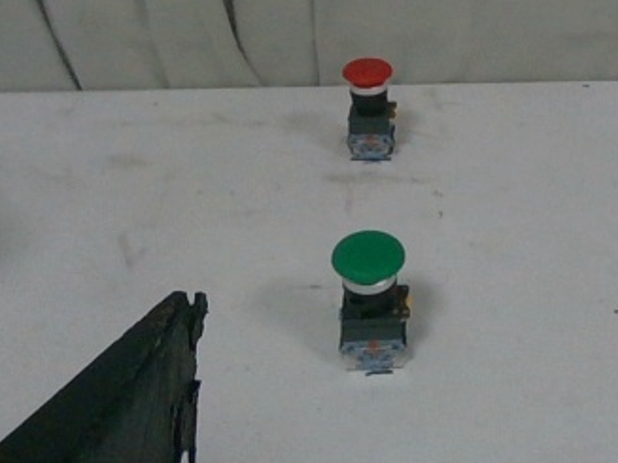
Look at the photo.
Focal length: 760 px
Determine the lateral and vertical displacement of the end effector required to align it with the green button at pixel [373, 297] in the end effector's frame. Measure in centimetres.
3.1 left, 20.4 down

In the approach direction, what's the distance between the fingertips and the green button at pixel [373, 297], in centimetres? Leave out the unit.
21.9

